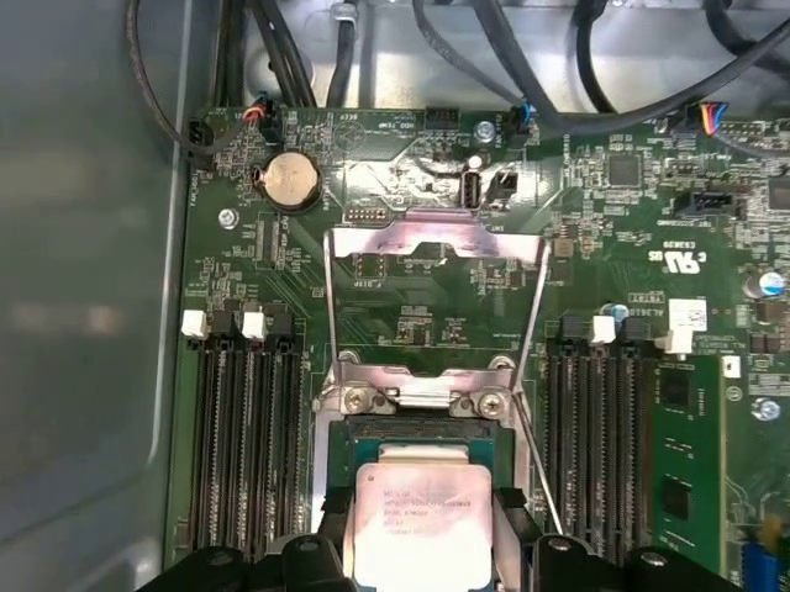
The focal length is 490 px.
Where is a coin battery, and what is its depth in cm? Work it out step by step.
Location: (286, 181)
Opposite edges: (272, 155), (306, 209)
Size in pixels = √((306 - 272)² + (209 - 155)²) = 64 px
Actual size ≈ 2.3 cm
Distance from the camera = focal length · actual size / size in pixels = 490 · 2.3 / 64 = 17.6 cm
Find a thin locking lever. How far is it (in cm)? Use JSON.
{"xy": [544, 487], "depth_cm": 16.9}
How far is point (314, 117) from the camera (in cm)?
18.2
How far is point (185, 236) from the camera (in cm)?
18.1
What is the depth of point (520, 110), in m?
0.17
